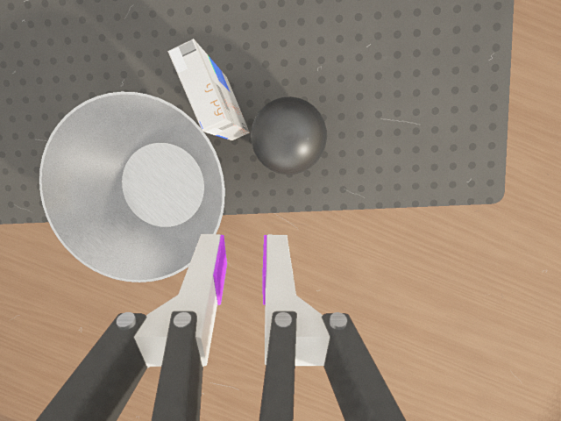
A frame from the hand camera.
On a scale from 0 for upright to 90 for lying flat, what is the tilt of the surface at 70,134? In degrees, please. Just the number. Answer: 25
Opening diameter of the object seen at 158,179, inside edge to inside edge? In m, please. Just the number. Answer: 0.131
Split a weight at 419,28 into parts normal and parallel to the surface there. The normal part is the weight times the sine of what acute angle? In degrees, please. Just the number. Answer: 90
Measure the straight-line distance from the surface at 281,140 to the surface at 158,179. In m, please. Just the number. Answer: 0.126
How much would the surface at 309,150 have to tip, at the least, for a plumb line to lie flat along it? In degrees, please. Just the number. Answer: 47
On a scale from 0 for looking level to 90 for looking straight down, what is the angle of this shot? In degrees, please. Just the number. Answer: 81
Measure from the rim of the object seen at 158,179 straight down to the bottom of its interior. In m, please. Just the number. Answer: 0.054
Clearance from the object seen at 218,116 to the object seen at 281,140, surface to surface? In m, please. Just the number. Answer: 0.006
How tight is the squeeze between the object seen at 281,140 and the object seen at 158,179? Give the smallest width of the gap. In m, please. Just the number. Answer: 0.028
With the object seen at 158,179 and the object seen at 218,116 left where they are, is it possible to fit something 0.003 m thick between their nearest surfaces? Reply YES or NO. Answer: YES.
